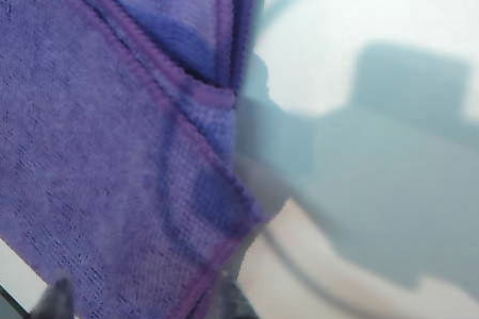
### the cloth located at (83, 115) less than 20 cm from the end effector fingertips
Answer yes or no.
yes

